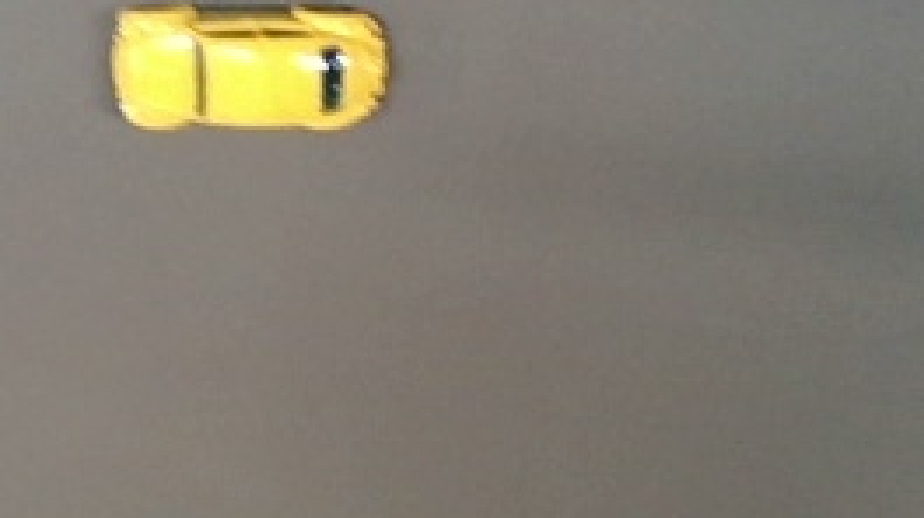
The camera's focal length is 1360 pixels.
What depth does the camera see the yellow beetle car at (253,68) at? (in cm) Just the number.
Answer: 52.5
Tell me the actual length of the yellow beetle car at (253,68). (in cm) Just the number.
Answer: 11.0
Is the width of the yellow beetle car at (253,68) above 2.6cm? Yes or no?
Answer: Yes.
